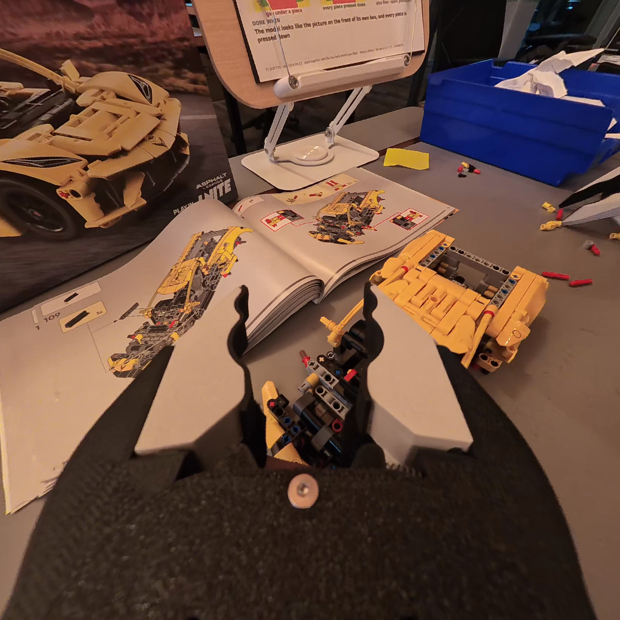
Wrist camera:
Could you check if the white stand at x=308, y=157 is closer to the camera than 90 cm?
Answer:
Yes.
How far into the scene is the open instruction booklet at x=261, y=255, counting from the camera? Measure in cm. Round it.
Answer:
Approx. 25 cm.
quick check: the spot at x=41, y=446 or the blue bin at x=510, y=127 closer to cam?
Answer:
The spot at x=41, y=446.
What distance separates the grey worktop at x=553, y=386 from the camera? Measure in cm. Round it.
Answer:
Approx. 21 cm.
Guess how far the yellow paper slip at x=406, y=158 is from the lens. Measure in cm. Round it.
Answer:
Approx. 48 cm.
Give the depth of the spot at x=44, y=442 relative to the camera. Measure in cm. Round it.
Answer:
Approx. 19 cm.
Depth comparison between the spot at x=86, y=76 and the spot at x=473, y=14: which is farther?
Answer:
The spot at x=473, y=14.
